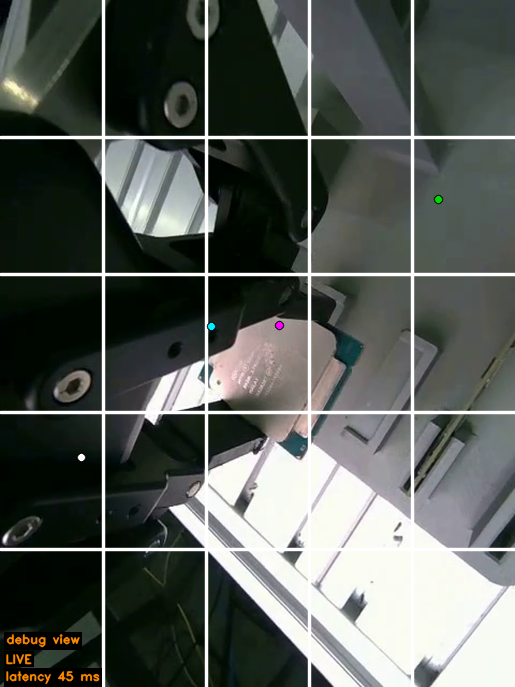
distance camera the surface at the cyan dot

About 8.4 cm from the camera.

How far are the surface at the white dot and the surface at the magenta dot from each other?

Around 7.9 cm, point to point.

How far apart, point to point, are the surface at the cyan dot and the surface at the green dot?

I get 15.3 cm.

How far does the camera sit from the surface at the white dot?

7.9 cm or so.

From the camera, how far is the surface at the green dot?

Roughly 19.1 cm.

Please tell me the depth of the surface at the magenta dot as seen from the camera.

Looks like 14.1 cm.

